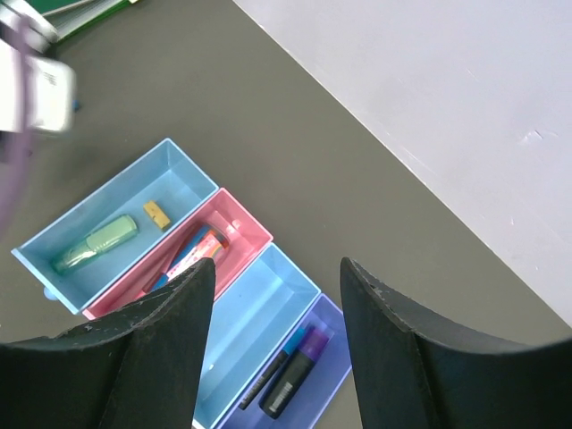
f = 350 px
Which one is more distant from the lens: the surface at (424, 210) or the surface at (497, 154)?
The surface at (424, 210)
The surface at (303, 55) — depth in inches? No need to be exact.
20 inches
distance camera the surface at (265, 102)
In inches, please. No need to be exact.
19 inches
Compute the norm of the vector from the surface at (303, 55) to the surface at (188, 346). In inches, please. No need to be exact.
19 inches
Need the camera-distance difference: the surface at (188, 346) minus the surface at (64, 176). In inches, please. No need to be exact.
-11 inches
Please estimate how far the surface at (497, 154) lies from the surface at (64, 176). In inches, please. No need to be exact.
20 inches
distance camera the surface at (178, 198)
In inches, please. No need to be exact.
16 inches
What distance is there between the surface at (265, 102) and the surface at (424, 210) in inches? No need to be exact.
11 inches
